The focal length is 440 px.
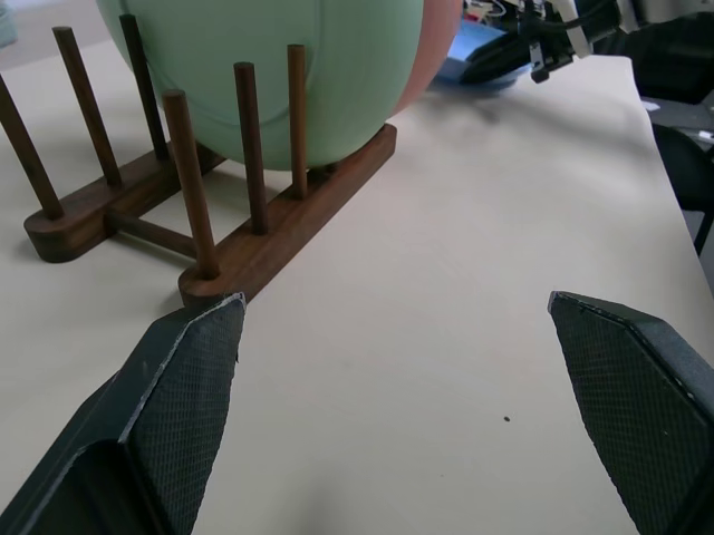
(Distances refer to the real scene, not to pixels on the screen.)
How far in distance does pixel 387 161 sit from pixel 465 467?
0.23 m

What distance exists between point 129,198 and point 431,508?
0.705ft

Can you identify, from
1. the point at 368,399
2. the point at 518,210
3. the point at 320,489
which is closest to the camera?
the point at 320,489

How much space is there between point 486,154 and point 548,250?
0.12 m

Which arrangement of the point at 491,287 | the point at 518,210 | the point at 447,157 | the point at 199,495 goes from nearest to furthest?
the point at 199,495 → the point at 491,287 → the point at 518,210 → the point at 447,157

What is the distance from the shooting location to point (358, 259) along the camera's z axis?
0.23 meters

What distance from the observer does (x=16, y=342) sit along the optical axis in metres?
0.18

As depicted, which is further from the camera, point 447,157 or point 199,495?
point 447,157

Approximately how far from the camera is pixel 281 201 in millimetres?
237

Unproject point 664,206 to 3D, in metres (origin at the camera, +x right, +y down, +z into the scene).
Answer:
(0.207, -0.043, 0.295)

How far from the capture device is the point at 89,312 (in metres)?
0.19

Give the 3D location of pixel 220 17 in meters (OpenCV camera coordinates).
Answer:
(-0.065, -0.120, 0.206)

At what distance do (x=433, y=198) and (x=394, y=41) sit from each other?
11.2cm

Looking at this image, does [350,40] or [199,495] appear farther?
[350,40]

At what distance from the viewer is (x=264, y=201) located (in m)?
0.21

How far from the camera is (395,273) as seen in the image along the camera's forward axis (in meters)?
0.23

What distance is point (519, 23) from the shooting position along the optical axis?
0.38m

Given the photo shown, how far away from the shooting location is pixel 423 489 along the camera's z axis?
0.14m

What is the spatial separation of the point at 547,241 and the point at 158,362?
236mm

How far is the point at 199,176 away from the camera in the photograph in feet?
0.53

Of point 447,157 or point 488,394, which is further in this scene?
point 447,157

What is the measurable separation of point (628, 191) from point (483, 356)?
0.676 feet

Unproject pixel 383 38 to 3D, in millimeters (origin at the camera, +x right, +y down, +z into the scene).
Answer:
(11, -101, 190)
